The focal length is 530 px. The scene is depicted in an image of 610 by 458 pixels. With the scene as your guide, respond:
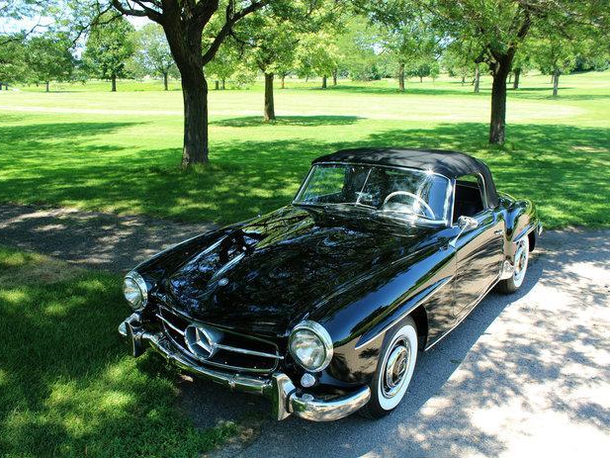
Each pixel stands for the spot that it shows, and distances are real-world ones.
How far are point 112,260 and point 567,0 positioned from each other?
26.0ft

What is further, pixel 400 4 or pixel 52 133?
pixel 52 133

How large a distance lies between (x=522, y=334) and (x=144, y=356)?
10.3 feet

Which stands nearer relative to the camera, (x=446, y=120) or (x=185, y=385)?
(x=185, y=385)

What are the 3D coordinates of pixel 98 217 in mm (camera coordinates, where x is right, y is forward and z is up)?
(-3333, 8499, 192)

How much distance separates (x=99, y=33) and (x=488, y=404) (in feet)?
43.1

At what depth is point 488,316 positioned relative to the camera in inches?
194

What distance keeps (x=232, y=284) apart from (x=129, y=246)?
3.99m

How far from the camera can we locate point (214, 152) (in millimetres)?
16019

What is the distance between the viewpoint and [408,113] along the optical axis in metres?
31.3

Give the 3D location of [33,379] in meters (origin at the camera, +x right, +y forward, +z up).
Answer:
(-1.88, 3.66, -1.04)

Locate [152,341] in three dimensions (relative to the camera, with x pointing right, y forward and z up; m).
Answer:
(-1.00, 3.47, -0.74)

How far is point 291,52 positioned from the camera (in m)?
21.9

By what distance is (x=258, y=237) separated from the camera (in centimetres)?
426

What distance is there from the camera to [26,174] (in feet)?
40.9

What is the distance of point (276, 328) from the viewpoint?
3021mm

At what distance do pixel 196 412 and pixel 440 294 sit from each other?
1862 mm

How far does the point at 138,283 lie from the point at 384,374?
182cm

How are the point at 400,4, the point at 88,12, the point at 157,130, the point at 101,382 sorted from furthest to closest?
the point at 157,130, the point at 88,12, the point at 400,4, the point at 101,382

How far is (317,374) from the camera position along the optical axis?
296 cm

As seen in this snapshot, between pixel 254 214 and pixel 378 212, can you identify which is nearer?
pixel 378 212

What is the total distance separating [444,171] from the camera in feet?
14.6

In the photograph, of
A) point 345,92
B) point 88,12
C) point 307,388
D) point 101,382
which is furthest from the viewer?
point 345,92
